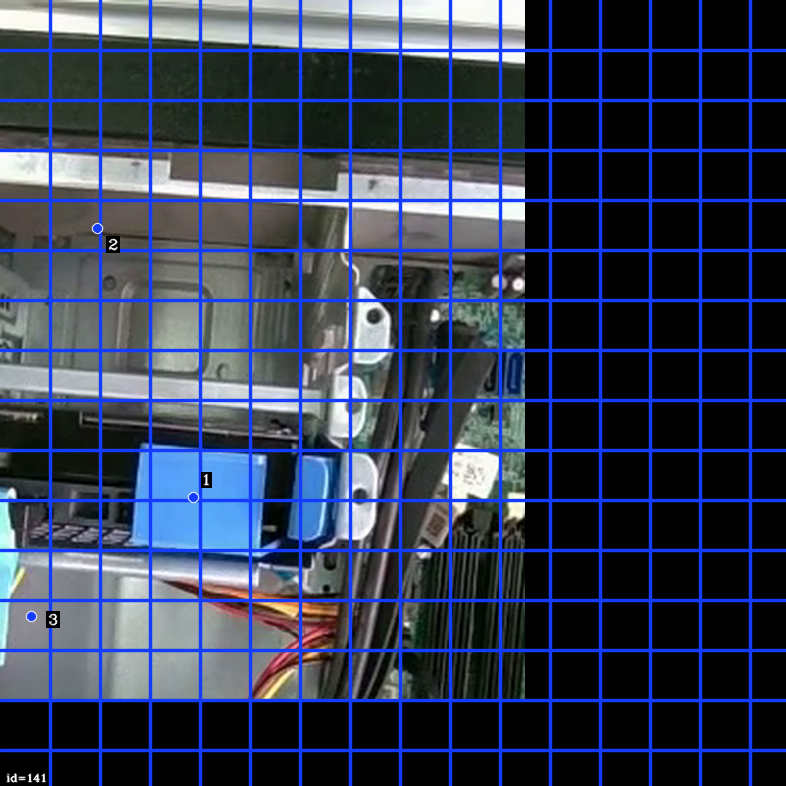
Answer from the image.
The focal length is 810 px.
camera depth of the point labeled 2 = 29.6 centimeters.
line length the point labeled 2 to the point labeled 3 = 15.4 centimeters.
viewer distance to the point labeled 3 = 31.2 centimeters.
